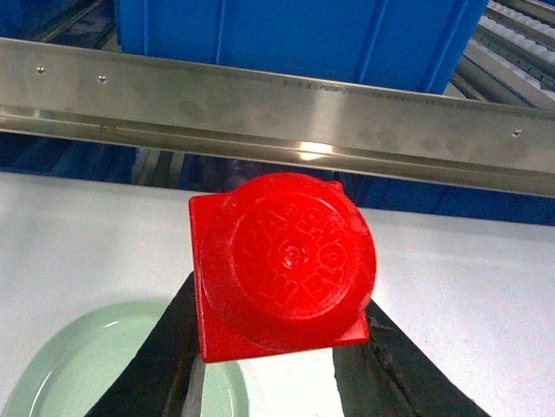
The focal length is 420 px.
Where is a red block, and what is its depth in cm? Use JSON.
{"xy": [284, 252], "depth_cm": 6.7}
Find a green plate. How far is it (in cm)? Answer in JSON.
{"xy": [80, 363], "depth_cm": 35.0}
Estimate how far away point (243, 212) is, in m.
0.068
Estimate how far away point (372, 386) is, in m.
0.074
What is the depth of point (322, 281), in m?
0.065
